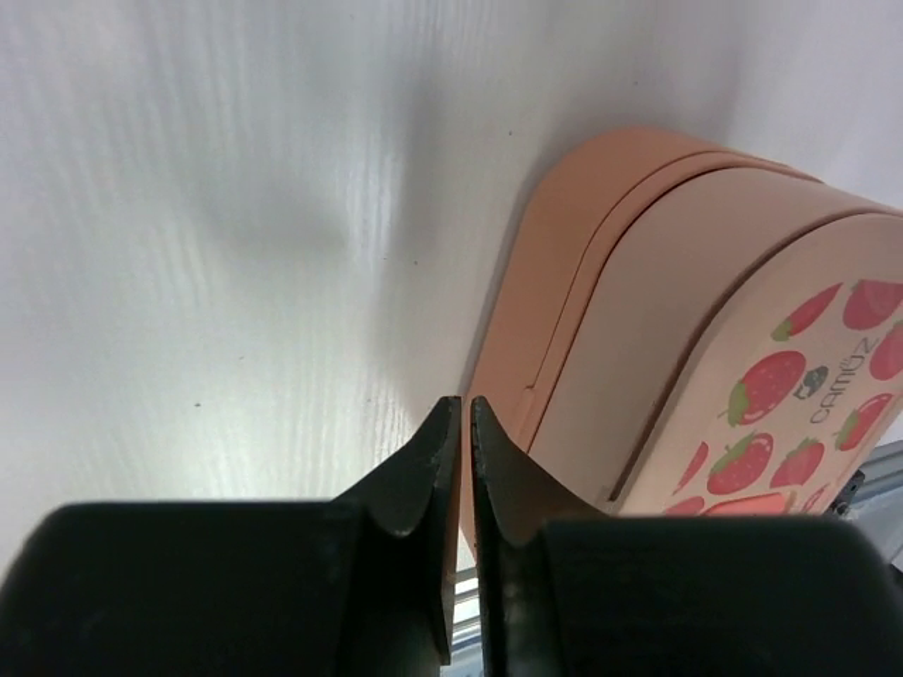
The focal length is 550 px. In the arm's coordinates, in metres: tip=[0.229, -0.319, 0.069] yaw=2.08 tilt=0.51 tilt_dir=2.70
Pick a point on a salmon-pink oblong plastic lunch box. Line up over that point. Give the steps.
Salmon-pink oblong plastic lunch box: at (692, 356)
Where the gripper would land: (394, 310)
Offset right in the picture ~ 0.041 m
Offset up in the picture ~ 0.028 m (measured parallel to the ground, though from here the point appears below the landing spot)
Picture right, in the arm's axes = (cos(yaw), sin(yaw)) = (cos(2.08), sin(2.08)) = (-0.487, 0.873)
Picture up, in the arm's axes = (-sin(yaw), cos(yaw)) = (-0.873, -0.487)
Move = offset right * picture right + offset up * picture up = 0.041 * (-0.487, 0.873) + 0.028 * (-0.873, -0.487) = (-0.044, 0.022) m
Target = tip + move = (0.229, -0.319) + (-0.044, 0.022) = (0.185, -0.297) m
Distance to move = sqrt((-0.044)**2 + 0.022**2) = 0.049 m
Already lined up (within 0.02 m)? 0.049 >= 0.02, so no
